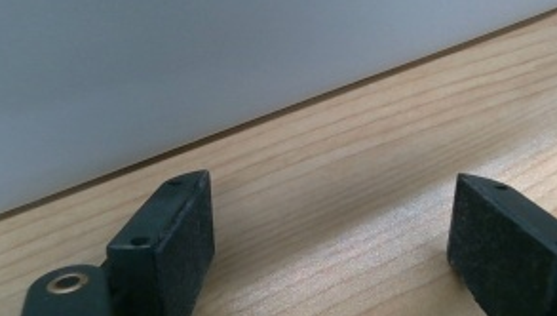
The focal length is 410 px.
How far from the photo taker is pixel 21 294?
0.332ft

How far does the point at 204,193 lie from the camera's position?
87 mm

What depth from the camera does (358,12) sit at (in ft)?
0.34

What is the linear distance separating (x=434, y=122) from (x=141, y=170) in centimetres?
8.9

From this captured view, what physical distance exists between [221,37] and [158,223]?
1.69 inches

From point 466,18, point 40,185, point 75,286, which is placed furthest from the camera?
point 466,18

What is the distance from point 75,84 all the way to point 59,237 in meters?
0.05

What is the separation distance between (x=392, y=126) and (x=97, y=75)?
8.3 cm

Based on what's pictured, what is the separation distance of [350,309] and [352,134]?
52mm

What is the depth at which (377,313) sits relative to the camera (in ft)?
0.32

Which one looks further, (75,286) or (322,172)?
(322,172)

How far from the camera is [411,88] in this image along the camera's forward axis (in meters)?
0.13

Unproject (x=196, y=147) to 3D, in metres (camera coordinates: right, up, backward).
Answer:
(-0.024, 0.003, -0.124)

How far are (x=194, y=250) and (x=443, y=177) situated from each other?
7.4 centimetres

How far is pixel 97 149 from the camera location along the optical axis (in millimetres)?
103

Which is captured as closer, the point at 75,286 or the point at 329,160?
the point at 75,286

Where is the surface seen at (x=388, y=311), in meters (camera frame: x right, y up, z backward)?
(0.027, -0.037, -0.096)

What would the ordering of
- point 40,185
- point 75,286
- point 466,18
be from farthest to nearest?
1. point 466,18
2. point 40,185
3. point 75,286

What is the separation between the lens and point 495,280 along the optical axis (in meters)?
0.07

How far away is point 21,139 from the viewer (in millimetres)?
90

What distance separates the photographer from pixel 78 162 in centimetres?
10.4

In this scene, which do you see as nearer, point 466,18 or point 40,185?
point 40,185

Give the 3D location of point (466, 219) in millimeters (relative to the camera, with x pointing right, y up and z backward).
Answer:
(38, -13, -81)
